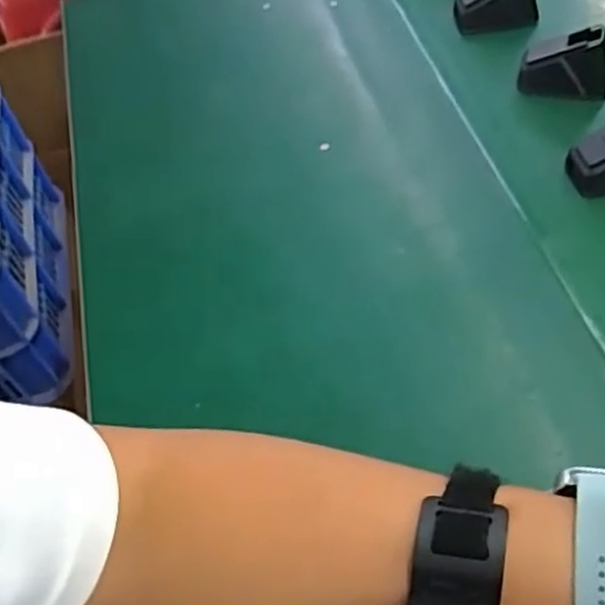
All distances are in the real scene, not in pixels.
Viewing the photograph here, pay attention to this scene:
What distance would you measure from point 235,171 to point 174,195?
0.165ft

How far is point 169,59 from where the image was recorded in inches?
26.30

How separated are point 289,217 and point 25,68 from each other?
29.28 inches

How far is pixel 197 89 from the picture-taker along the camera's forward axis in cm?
64.2

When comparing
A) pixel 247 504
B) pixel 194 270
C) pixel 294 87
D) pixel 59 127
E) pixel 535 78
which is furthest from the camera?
pixel 59 127

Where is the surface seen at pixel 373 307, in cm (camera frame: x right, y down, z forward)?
(4.7, 0.5, 46.8)

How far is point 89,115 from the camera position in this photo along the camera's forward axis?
612 millimetres

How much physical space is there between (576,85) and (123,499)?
0.451 metres

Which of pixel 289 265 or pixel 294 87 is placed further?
pixel 294 87

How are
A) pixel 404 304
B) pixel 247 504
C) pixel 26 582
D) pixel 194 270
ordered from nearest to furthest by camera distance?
pixel 26 582 → pixel 247 504 → pixel 404 304 → pixel 194 270

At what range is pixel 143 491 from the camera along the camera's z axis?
304mm

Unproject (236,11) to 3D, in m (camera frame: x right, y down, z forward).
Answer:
(-0.057, -0.263, 0.713)

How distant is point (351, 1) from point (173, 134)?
0.728 ft

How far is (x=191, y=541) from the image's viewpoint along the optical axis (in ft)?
0.979

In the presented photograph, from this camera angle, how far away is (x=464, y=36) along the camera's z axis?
64.1 centimetres

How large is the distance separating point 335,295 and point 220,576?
0.226 m

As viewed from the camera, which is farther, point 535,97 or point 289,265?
point 535,97

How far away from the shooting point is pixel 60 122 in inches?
46.26

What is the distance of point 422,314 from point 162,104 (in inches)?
11.96

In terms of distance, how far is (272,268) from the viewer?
505 millimetres

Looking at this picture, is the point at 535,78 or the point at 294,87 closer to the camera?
the point at 535,78

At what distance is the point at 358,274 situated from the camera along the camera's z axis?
0.487 metres

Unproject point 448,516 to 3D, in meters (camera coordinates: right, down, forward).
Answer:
(0.058, 0.085, 0.277)
